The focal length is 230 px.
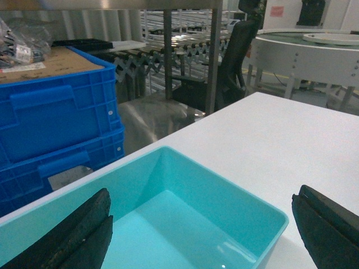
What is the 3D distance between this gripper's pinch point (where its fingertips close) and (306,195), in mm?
42

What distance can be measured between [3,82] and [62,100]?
124 mm

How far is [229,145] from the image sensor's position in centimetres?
62.0

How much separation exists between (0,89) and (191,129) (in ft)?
1.49

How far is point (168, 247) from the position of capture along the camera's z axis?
13.62 inches

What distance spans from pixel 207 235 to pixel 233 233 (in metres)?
0.04

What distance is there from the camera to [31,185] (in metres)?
0.50

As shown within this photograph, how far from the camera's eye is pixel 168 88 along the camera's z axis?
5.187 ft

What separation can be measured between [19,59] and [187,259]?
2.044ft

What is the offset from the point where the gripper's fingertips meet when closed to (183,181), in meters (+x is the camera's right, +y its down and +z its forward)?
(-0.011, 0.051, 0.306)

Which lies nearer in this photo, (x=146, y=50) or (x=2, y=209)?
(x=2, y=209)

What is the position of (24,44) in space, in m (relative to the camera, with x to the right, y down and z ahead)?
(-0.421, -0.252, 0.594)

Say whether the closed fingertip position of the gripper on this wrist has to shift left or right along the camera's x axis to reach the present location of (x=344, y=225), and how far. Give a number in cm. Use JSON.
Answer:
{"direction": "right", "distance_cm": 4.6}

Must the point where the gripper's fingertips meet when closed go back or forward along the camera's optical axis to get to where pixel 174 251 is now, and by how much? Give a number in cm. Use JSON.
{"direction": "forward", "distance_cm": 23.9}

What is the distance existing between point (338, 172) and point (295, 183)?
0.402ft

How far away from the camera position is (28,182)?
0.49 m

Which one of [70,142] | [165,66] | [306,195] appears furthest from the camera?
[165,66]

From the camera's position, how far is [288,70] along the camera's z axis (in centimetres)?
173.6

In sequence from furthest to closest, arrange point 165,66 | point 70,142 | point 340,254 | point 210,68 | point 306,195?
point 165,66
point 210,68
point 70,142
point 306,195
point 340,254

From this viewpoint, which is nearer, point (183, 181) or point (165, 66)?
point (183, 181)

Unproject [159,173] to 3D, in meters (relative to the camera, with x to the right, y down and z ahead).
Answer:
(-0.047, 0.061, 0.424)

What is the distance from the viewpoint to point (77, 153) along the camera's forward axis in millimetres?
532

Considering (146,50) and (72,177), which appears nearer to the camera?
(72,177)

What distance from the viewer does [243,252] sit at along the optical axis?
1.100ft

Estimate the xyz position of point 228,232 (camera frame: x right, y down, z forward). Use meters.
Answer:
(0.069, 0.147, 0.360)

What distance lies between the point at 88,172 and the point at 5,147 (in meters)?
0.18

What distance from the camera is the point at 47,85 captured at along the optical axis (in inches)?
17.37
